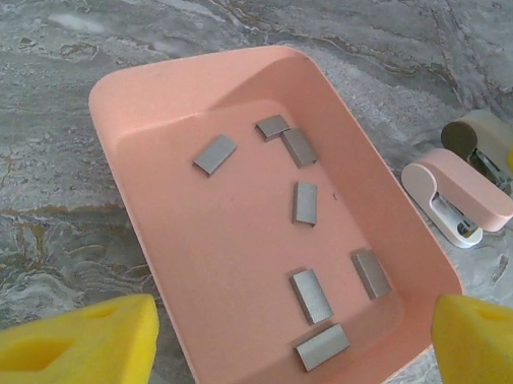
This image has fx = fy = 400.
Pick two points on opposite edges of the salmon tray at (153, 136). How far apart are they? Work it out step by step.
True size ≈ 13.4 cm
Edges: (152, 272), (394, 175)
Size in pixels = √((394 − 152)² + (272 − 175)²) = 261 px
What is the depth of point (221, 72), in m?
0.233
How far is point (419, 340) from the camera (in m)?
0.183
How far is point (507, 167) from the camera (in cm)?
25.6
